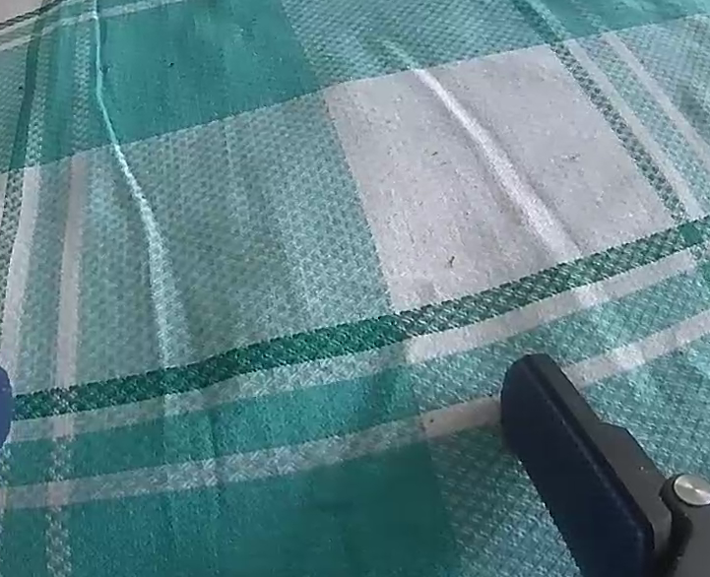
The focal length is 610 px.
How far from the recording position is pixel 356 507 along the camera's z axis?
0.11m

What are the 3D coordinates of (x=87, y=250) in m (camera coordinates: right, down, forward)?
(-0.069, -0.009, 0.145)

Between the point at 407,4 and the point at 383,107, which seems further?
the point at 407,4

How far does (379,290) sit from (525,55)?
9.5 cm

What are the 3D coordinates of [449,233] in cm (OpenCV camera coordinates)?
(2.2, -1.2, 14.2)

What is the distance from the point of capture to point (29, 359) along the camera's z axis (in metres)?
0.13

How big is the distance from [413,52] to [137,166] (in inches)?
3.57

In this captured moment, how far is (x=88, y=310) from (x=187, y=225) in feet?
0.11

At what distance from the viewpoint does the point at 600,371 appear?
0.12 m

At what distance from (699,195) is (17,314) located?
0.18 metres

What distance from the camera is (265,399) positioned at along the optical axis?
0.405 feet

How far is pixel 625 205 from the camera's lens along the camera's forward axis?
0.14m

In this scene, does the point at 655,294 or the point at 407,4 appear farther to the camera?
the point at 407,4

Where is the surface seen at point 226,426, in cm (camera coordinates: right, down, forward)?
(-2.5, 2.9, 12.0)

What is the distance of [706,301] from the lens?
0.421 feet

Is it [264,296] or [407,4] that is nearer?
[264,296]

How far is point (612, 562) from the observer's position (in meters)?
0.08

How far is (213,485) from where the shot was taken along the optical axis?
0.11 meters

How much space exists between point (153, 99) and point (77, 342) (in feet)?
0.28

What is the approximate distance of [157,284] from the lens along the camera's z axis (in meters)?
0.14

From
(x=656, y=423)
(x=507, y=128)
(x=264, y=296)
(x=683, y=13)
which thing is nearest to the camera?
(x=656, y=423)

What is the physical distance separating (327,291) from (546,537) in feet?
0.23

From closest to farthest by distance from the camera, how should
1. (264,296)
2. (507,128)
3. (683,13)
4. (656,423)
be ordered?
(656,423) < (264,296) < (507,128) < (683,13)
